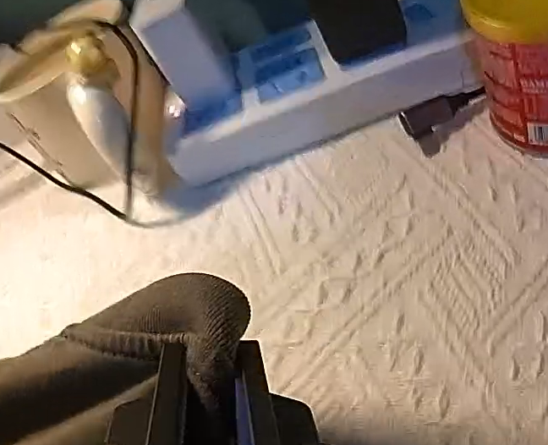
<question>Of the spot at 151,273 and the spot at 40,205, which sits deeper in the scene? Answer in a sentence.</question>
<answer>The spot at 40,205 is the farther one.</answer>
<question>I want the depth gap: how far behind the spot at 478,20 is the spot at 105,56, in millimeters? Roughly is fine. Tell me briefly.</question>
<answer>Close to 61 millimeters.</answer>
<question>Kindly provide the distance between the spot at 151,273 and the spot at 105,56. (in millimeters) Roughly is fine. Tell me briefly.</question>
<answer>approx 103 millimeters</answer>
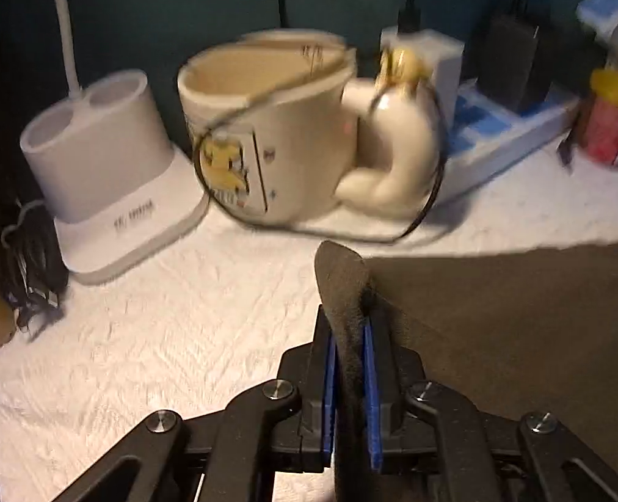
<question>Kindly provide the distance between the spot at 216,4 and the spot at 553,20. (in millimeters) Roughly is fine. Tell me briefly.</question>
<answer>approx 215 millimeters</answer>
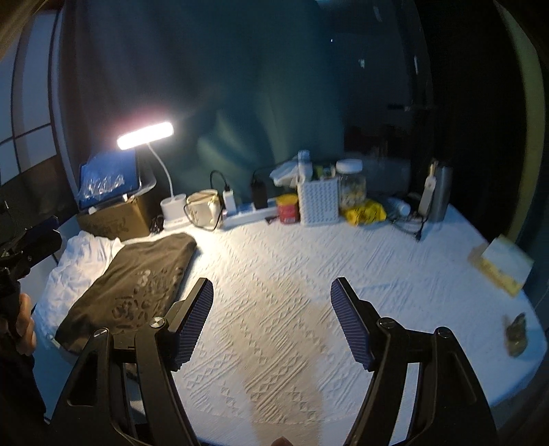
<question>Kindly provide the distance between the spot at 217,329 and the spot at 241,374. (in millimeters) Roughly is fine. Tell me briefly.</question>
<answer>approx 87 millimeters</answer>
